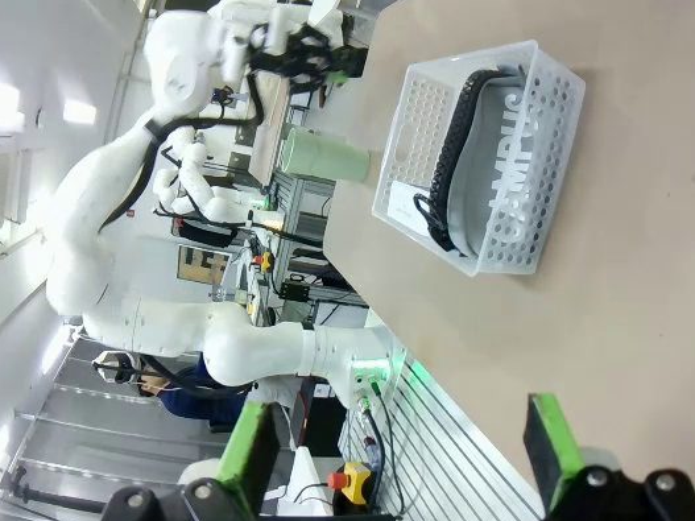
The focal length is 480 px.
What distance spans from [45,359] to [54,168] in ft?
5.52

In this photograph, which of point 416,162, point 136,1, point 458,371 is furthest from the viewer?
point 136,1

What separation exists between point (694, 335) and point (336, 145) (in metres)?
0.76

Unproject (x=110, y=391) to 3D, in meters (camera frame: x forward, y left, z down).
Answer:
(3.758, 2.108, 1.143)

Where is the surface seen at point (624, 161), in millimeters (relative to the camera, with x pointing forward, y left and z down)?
(338, -225, -81)

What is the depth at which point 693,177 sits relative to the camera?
0.27m

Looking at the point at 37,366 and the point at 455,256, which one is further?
the point at 37,366

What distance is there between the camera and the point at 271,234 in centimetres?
248.9

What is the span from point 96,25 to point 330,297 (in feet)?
9.69

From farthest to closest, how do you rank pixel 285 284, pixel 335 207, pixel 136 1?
pixel 136 1
pixel 285 284
pixel 335 207

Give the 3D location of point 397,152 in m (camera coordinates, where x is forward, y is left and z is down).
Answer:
(0.651, -0.069, -0.151)

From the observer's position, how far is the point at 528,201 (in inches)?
15.90

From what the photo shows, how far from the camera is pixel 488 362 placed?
1.570 feet

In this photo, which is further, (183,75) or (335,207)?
(335,207)

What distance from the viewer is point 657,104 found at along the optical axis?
307 millimetres

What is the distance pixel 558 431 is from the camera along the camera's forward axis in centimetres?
12.6

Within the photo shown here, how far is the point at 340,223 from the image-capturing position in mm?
1047

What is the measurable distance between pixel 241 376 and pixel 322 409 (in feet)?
4.67

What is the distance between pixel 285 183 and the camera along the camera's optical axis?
2458 millimetres

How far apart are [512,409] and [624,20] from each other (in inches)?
15.15

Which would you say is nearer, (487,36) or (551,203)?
(551,203)

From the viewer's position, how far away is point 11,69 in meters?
2.14

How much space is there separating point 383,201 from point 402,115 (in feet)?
0.40
